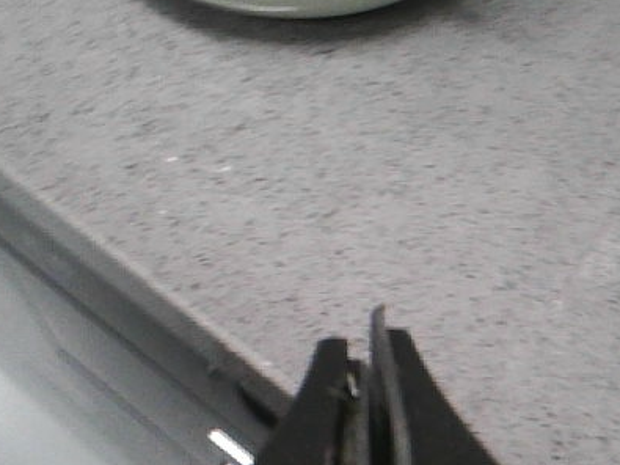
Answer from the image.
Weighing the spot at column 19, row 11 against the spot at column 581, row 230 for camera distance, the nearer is the spot at column 581, row 230.
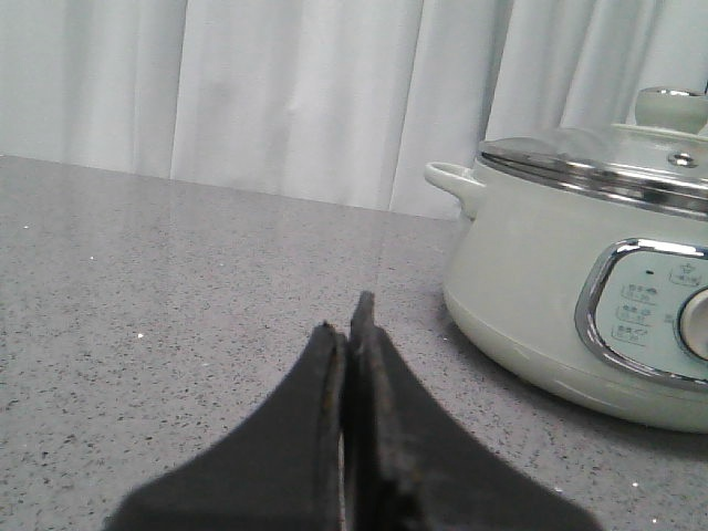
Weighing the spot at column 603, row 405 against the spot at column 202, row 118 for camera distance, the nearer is the spot at column 603, row 405.
